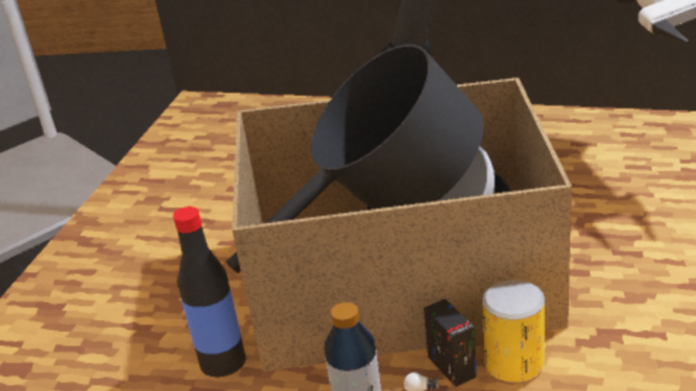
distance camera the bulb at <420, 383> 1173 millimetres
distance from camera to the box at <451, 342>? 1151 millimetres
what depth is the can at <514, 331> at 1131 millimetres
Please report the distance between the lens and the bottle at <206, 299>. 1189 millimetres
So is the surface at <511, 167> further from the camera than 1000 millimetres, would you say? yes
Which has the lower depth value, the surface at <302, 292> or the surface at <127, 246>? the surface at <302, 292>
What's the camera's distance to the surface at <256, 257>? 1160 millimetres
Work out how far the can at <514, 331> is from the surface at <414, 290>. 141 millimetres
